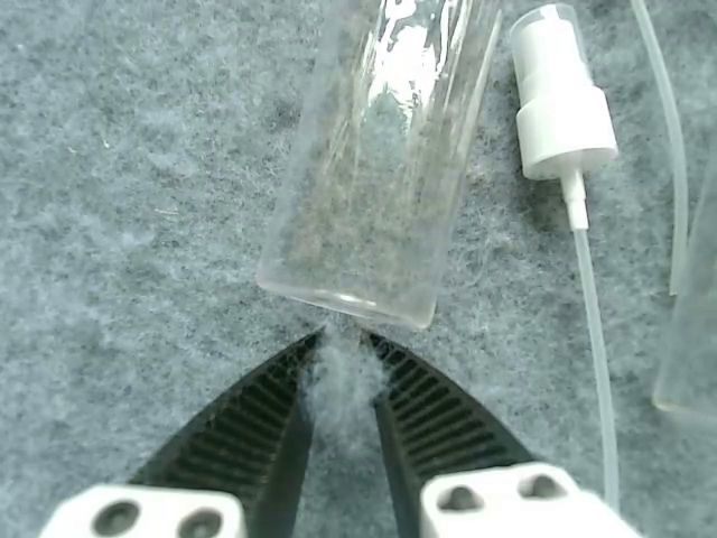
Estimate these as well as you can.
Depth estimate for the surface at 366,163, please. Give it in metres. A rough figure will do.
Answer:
0.14
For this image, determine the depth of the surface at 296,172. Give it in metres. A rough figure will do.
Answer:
0.14
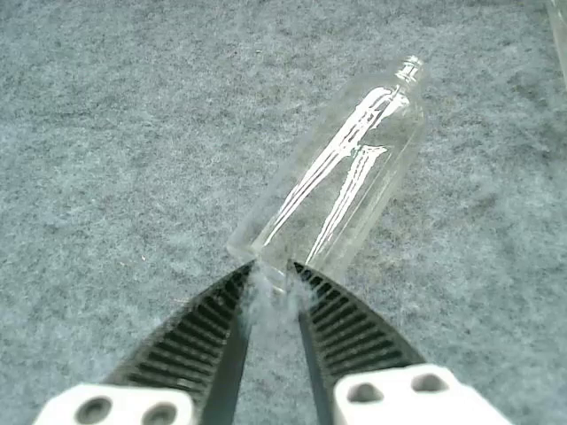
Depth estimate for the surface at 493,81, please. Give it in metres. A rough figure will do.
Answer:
0.19
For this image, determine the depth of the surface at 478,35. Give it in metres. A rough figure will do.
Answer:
0.20
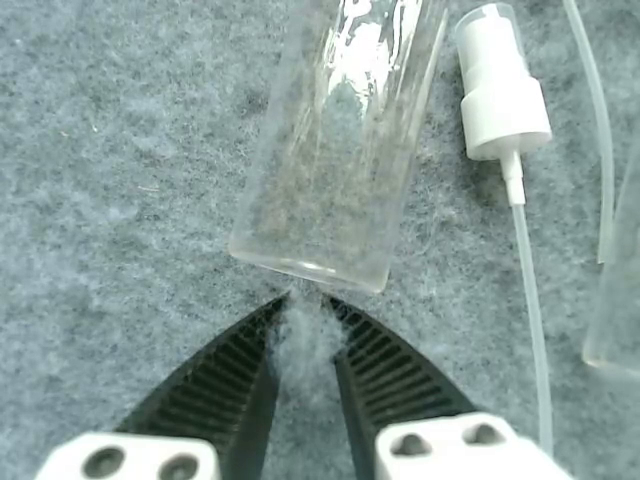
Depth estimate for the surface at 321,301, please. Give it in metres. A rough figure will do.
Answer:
0.13
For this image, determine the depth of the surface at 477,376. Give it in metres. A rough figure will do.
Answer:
0.13
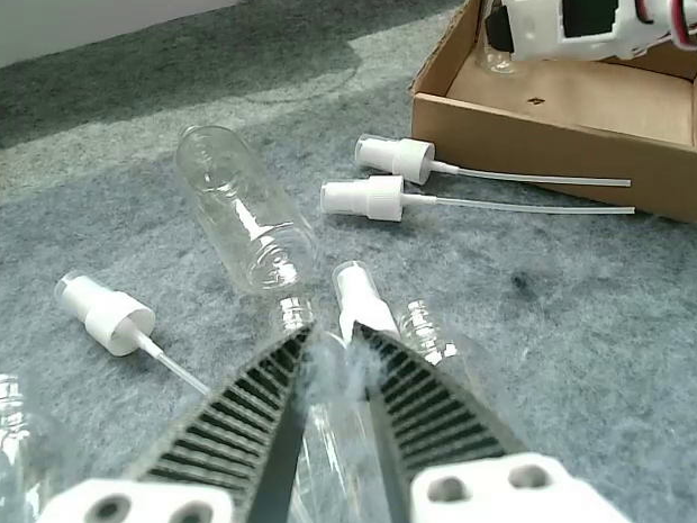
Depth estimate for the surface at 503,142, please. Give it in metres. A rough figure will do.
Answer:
0.26
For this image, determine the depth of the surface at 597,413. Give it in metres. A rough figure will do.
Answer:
0.20
